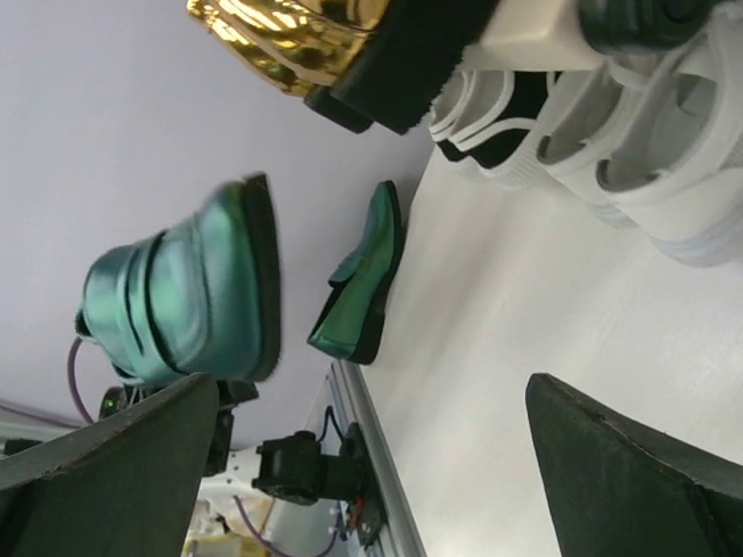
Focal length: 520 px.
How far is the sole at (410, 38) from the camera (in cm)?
18.5
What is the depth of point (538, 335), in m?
0.483
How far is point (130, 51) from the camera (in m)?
0.706
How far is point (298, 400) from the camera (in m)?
1.056
